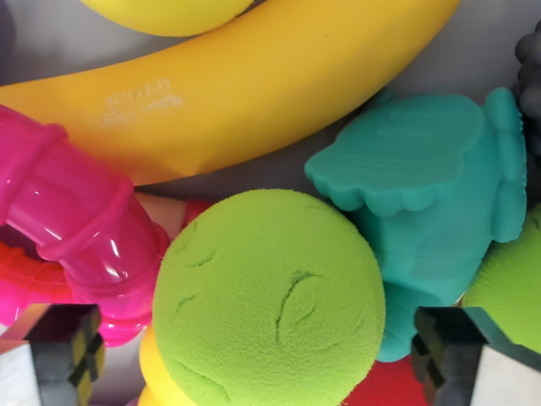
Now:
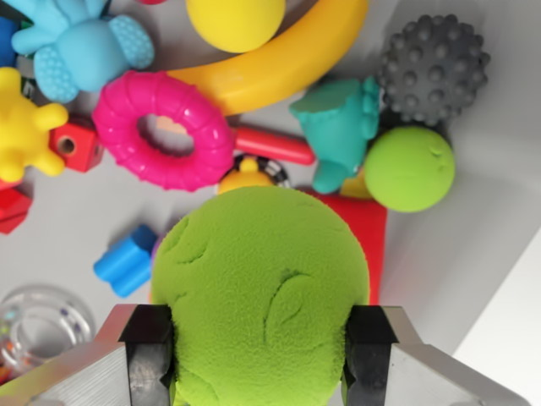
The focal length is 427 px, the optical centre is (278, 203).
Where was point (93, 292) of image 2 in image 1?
out of view
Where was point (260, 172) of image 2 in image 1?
hidden
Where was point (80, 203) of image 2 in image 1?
out of view
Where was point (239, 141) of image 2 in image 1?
hidden
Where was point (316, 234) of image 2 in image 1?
moved
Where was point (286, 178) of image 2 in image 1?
hidden
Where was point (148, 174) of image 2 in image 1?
out of view
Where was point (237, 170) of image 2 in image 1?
hidden
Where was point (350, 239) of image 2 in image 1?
moved
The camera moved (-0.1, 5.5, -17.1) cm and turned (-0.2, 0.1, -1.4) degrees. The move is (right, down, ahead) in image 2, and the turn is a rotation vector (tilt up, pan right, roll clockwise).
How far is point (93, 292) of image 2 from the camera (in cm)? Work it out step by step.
Same point in image 1: out of view, so can't triangulate
Depth ≈ 37.1 cm
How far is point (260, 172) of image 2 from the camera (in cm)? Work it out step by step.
Same point in image 1: hidden, so can't triangulate
Depth ≈ 32.7 cm
